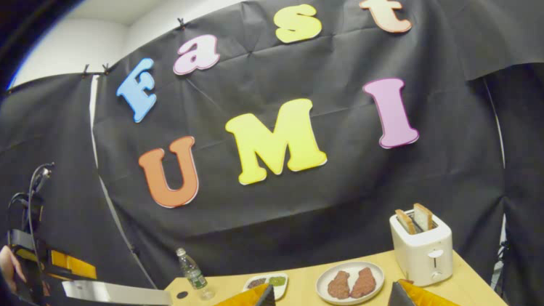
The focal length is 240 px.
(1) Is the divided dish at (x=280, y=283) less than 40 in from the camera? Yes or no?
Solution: yes
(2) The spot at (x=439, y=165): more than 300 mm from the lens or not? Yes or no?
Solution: yes
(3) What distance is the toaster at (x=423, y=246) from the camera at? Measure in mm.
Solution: 397 mm
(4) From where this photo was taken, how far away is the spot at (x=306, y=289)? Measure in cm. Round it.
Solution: 58 cm
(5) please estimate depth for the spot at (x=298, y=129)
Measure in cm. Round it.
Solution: 89 cm
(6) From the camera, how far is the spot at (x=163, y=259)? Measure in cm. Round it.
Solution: 97 cm
